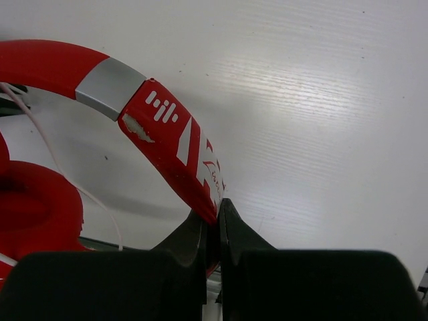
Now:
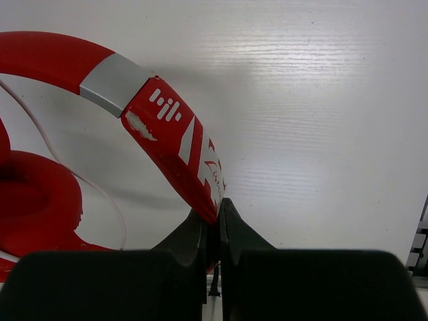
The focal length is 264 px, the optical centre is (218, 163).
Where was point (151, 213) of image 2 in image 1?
[174, 210]
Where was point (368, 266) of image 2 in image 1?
on the gripper
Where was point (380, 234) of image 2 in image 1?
hidden
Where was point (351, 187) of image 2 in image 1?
[371, 215]
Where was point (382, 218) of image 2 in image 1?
[396, 250]
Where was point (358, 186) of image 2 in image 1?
[378, 216]
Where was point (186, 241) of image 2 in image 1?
on the gripper
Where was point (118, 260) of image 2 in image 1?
on the gripper
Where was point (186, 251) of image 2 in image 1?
on the gripper
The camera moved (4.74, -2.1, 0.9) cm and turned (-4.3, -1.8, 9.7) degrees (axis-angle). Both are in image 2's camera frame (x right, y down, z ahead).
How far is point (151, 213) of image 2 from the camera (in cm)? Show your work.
Match in image 1: (174, 210)
Lens distortion: small
Corrected for the turn = (174, 210) rotated by (4.3, 1.8, -9.7) degrees = (190, 196)
Shift in x = 190 − 151 = 39 px
Pixels from centre = 190 − 218 = -28 px
Depth = (focal length × move right − pixels from centre × move ahead) ÷ shift = (264 × 4.74 − (-28) × 0.9) ÷ 39 = (1251.36 − (-25.2)) ÷ 39 = 1276.56 ÷ 39 = 32.7 cm
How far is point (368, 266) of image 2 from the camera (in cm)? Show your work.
Match in image 1: it moves with the camera, so can't triangulate
Estimated depth ≈ 3.2 cm
